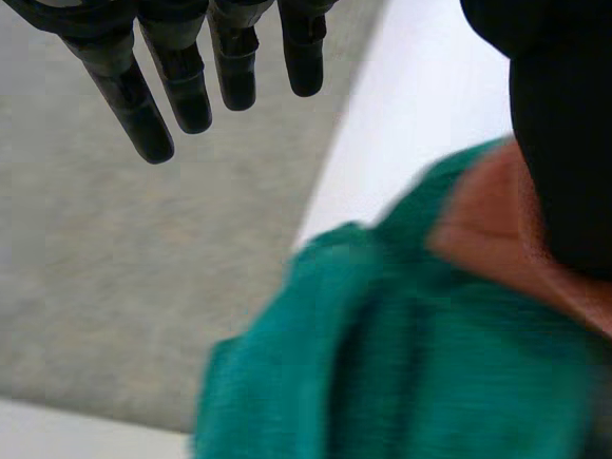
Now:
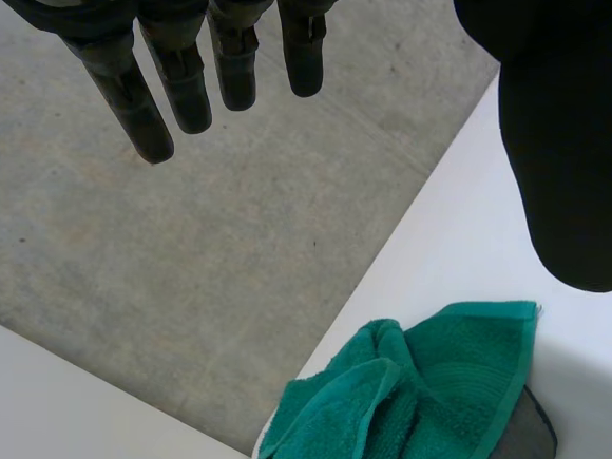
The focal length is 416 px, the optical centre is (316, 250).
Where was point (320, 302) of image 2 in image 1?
[267, 241]
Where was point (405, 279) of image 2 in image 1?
[360, 178]
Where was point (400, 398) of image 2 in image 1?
[374, 321]
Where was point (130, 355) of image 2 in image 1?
[41, 361]
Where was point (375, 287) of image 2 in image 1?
[327, 205]
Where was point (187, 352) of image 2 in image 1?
[116, 341]
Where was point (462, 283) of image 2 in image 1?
[437, 149]
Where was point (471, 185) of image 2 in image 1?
[419, 34]
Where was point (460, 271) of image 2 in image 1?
[430, 136]
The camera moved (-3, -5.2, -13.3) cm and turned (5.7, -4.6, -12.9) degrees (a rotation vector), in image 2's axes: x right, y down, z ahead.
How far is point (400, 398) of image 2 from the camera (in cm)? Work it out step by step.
Match in image 1: (374, 321)
Lens distortion: small
Corrected for the turn = (374, 321) rotated by (-5.7, 4.6, 12.9) degrees = (387, 381)
Shift in y = 381 - 398 = -17 px
Pixels from centre = 381 - 250 = 131 px
Depth = (focal length * move down - pixels from centre * move ahead) / shift = (416 * (-5.2) - 131 * (-13.3)) / (-17) = (-2163.2 - (-1742.3)) / (-17) = -420.9 / (-17) = 24.8 cm
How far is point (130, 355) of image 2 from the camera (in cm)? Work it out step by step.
Match in image 1: (41, 361)
Lens distortion: small
Corrected for the turn = (41, 361) rotated by (-5.7, 4.6, 12.9) degrees = (59, 340)
Shift in x = 59 - 130 = -71 px
Pixels from centre = 59 - 316 = -257 px
Depth = (focal length * move right - pixels from centre * move ahead) / shift = (416 * (-3) - (-257) * (-13.3)) / (-71) = (-1248 - 3418.1) / (-71) = -4666.1 / (-71) = 65.7 cm
